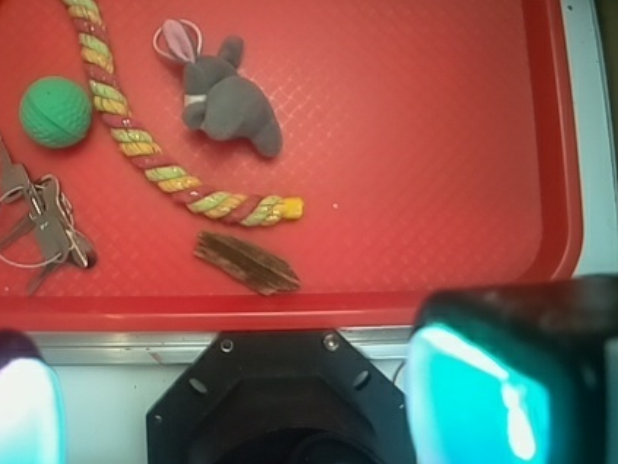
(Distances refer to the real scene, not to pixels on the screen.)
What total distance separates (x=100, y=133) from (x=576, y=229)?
0.989 feet

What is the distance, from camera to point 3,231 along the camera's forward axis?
26.8cm

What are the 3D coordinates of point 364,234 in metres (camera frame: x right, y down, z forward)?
(0.034, 0.001, 0.305)

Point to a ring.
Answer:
(34, 221)

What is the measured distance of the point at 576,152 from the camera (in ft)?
1.040

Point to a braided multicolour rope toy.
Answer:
(129,127)

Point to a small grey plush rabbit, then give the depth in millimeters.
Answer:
(221, 95), 255 millimeters

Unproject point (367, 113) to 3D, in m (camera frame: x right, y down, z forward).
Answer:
(0.037, -0.075, 0.306)

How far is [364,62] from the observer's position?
0.306 m

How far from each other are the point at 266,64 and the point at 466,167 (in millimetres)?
142

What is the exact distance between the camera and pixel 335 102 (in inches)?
11.91

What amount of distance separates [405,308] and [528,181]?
0.118 m

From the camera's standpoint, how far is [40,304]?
0.268 meters

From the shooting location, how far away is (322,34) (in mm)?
301

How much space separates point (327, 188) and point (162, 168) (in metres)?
0.101

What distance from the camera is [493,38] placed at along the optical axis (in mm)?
321

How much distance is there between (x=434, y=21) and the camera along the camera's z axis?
12.37 inches

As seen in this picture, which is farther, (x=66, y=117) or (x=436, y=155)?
(x=436, y=155)

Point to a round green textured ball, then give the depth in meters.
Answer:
(54,113), 0.244 meters

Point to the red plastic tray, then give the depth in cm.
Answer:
(462,140), 31.7 cm
